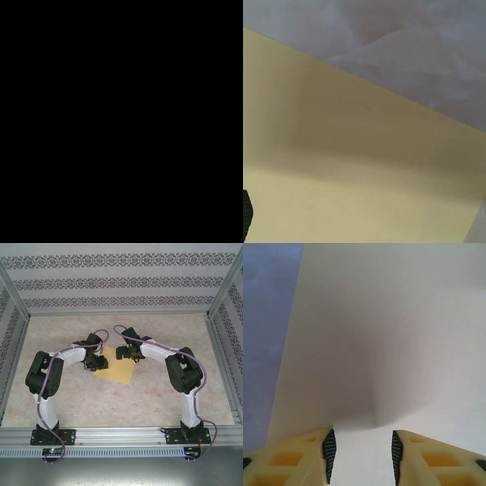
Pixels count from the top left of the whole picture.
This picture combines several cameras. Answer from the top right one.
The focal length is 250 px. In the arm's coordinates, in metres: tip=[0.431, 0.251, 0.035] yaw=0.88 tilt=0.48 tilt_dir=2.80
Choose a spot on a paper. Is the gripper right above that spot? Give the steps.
Paper: at (324, 162)
Spot straight below the gripper: (377, 185)
Offset right in the image: about -0.025 m
Offset up in the image: about 0.010 m
Image right, in the arm's axes = (cos(yaw), sin(yaw)) = (cos(0.88), sin(0.88)) = (0.637, 0.771)
Image up, in the arm's axes = (-sin(yaw), cos(yaw)) = (-0.771, 0.637)
Move = offset right * image right + offset up * image up = -0.025 * (0.637, 0.771) + 0.010 * (-0.771, 0.637) = (-0.024, -0.013) m
New position = tip + move = (0.431, 0.251) + (-0.024, -0.013) = (0.407, 0.238) m
Length of the move = sqrt((-0.024)^2 + (-0.013)^2) = 0.027 m
Lined up (within 0.02 m)? 0.027 >= 0.02, so no
